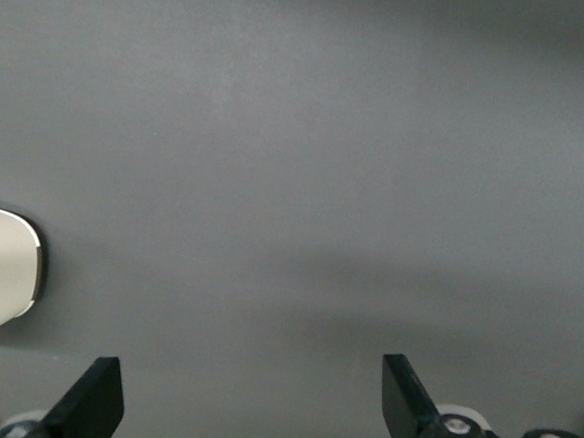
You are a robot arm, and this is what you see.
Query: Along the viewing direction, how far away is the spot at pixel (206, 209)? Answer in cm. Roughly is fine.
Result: 53
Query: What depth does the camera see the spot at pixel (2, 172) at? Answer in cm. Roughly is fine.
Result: 53
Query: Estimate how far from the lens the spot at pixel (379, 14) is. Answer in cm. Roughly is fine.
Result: 49
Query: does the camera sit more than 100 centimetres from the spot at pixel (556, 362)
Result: No.
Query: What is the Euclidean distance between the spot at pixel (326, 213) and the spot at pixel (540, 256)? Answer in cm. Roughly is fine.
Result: 26
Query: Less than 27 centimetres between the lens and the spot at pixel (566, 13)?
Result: No.
